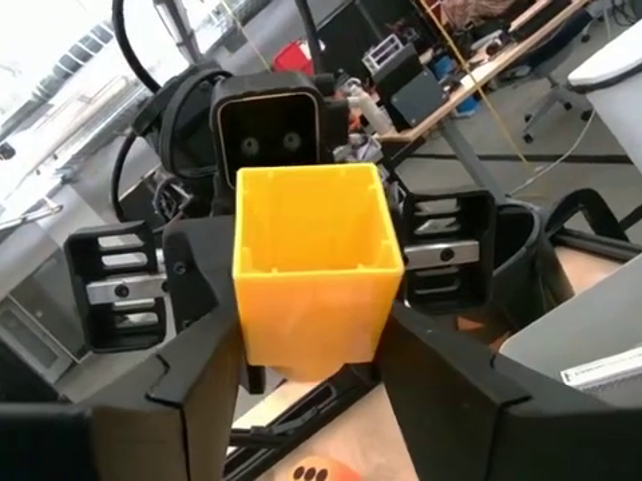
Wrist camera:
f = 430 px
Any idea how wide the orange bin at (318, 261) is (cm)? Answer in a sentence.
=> The orange bin at (318, 261) is roughly 3 cm across.
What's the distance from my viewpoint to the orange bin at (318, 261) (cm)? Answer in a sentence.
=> Relative to the camera, the orange bin at (318, 261) sits at a depth of 11 cm.
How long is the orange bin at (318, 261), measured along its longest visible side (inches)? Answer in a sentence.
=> A ruler laid along the orange bin at (318, 261) would read about 2 in.
